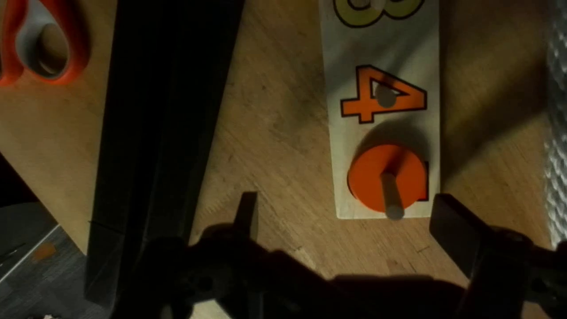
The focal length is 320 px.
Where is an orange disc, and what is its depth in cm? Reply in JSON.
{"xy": [372, 177], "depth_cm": 16.3}
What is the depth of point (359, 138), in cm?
17.1
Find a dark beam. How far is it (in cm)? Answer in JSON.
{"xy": [164, 110], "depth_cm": 19.2}
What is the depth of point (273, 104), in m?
0.18
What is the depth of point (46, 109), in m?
0.22
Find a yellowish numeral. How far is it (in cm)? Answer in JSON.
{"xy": [354, 17], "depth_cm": 15.8}
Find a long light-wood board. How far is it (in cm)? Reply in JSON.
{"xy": [350, 53], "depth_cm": 16.3}
